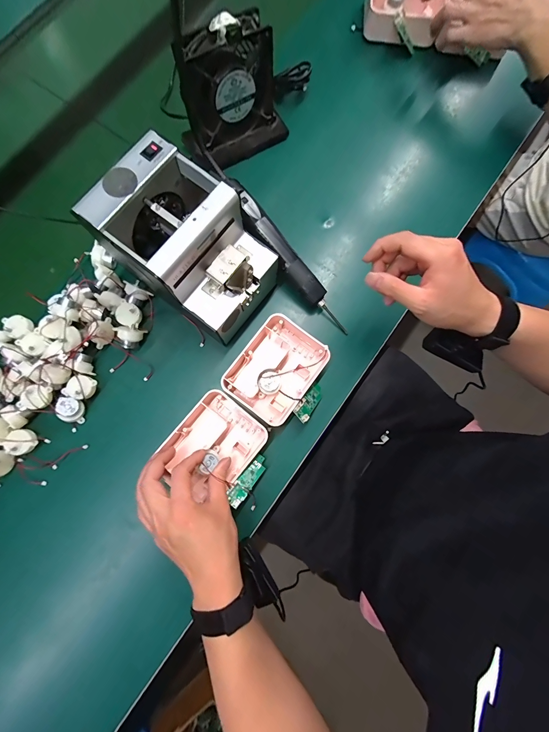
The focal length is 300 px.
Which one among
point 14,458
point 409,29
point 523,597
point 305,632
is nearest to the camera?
point 523,597

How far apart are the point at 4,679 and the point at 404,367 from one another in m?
0.729

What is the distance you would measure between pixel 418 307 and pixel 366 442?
11.76 inches

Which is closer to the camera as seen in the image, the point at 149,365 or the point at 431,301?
the point at 431,301

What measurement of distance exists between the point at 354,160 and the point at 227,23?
1.275 ft

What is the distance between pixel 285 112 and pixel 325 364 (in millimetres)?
459

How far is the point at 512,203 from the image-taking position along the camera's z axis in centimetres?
67.2

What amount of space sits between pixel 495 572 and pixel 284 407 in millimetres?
266

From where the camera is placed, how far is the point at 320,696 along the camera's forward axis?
3.157ft

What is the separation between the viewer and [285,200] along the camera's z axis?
2.517 ft

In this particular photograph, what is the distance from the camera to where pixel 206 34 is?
0.352 metres

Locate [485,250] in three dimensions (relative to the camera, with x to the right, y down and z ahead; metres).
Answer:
(0.566, -0.307, 0.789)

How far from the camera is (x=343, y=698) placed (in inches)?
38.19

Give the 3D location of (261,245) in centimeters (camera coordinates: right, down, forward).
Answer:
(-1.6, -14.9, 37.1)

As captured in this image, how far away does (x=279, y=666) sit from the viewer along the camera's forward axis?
0.294m

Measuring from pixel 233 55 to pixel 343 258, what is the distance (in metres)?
0.293

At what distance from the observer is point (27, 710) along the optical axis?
1.285 feet

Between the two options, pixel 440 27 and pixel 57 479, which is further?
pixel 440 27

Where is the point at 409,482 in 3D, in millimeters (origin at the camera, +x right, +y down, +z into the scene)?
(194, 167, 420)

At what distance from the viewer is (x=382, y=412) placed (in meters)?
0.523

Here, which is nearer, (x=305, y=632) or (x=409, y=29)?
(x=409, y=29)

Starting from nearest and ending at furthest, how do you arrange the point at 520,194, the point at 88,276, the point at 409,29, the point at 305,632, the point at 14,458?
1. the point at 14,458
2. the point at 88,276
3. the point at 409,29
4. the point at 520,194
5. the point at 305,632

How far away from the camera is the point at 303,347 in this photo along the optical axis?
16.85 inches
